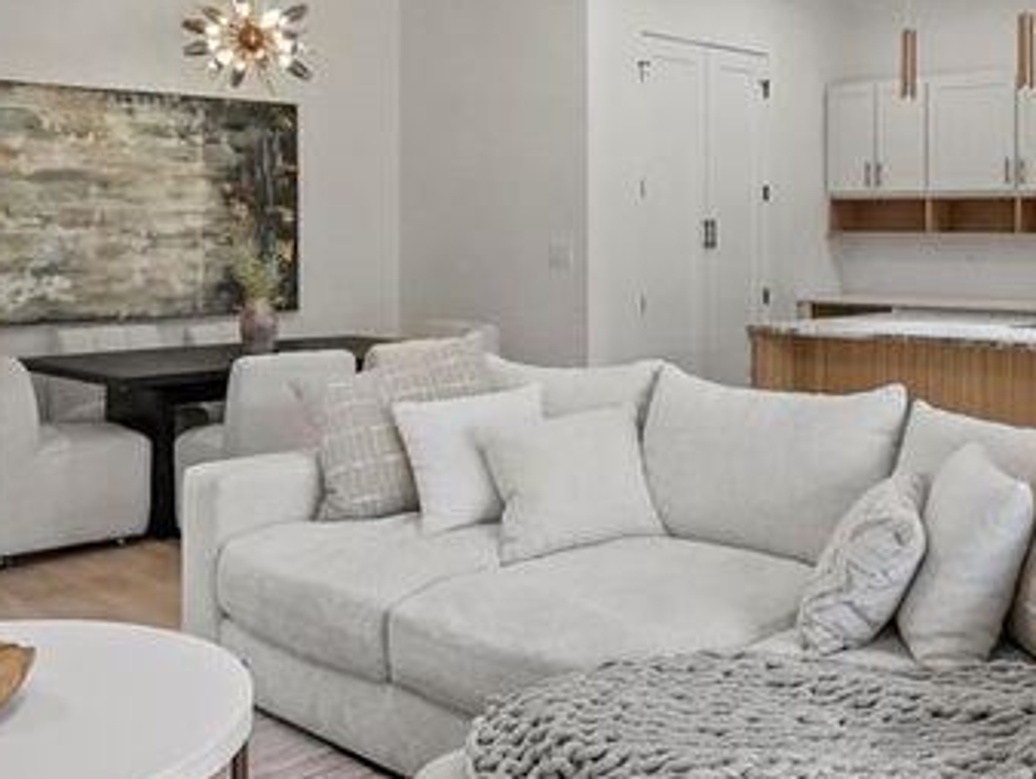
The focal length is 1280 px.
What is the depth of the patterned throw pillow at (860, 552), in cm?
252.5
